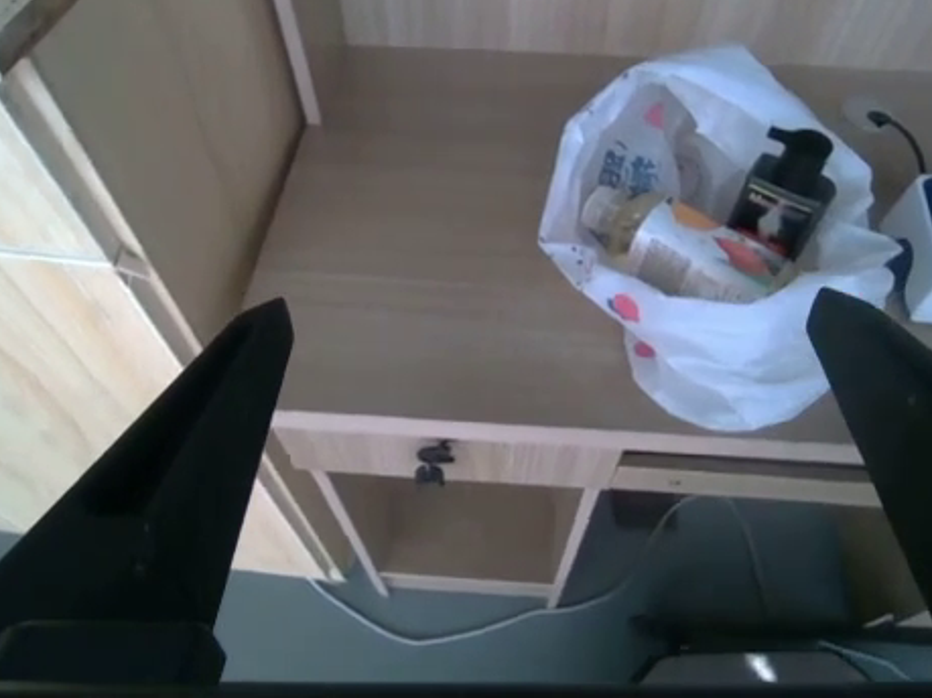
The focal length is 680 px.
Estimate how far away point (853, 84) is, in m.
0.74
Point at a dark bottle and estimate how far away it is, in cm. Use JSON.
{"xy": [790, 191], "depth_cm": 49.9}
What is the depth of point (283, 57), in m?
0.63
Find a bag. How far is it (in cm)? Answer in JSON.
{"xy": [725, 370], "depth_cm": 45.0}
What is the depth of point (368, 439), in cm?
55.5
